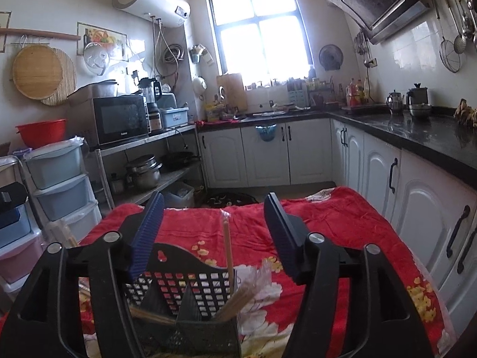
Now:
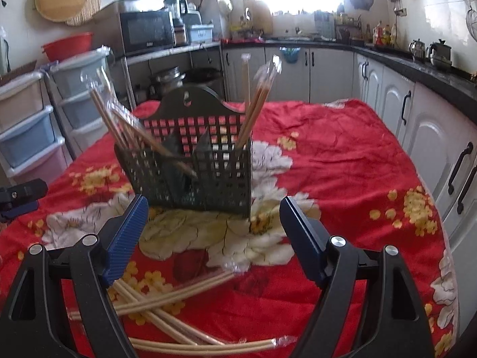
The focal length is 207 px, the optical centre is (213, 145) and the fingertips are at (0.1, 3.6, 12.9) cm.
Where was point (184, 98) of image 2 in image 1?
[159, 254]
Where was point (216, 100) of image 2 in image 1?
[192, 259]
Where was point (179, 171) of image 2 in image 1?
[162, 325]
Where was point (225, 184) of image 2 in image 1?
[212, 335]
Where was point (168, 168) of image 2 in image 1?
[150, 326]
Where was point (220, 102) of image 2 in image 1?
[197, 261]
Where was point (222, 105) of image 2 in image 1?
[200, 262]
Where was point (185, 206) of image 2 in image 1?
[174, 350]
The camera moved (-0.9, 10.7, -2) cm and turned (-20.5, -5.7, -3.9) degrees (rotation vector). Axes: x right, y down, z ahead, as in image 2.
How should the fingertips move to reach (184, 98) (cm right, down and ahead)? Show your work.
Same point in image 1: (159, 254)
Lens distortion: too large to triangulate
Depth by eye ≈ 27.6 cm
Right of the camera ≈ -4.0 cm
Down from the camera ≈ -6.5 cm
From the fingertips = (right, down, depth) − fingertips = (-4.0, -6.5, 27.6) − (0.1, 3.6, 12.9) = (-4.1, -10.1, 14.7) cm
Would closing now pinch that exact spot? no
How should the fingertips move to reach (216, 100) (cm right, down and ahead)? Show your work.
Same point in image 1: (192, 259)
Lens distortion: too large to triangulate
Depth by eye ≈ 26.8 cm
Right of the camera ≈ 0.3 cm
Down from the camera ≈ -6.0 cm
From the fingertips = (right, down, depth) − fingertips = (0.3, -6.0, 26.8) − (0.1, 3.6, 12.9) = (0.2, -9.6, 13.9) cm
Would closing now pinch that exact spot? no
